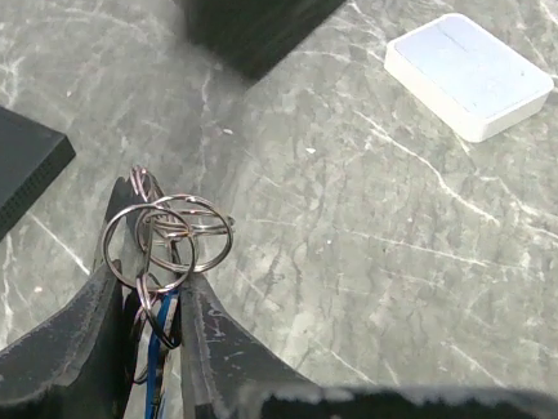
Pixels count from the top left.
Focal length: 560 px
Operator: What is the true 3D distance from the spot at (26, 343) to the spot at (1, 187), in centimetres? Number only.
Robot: 34.3
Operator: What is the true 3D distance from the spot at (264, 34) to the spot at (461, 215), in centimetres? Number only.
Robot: 34.9
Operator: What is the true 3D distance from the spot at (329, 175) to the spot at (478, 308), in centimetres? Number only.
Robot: 13.1
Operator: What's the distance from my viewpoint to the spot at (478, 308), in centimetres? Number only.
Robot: 36.1
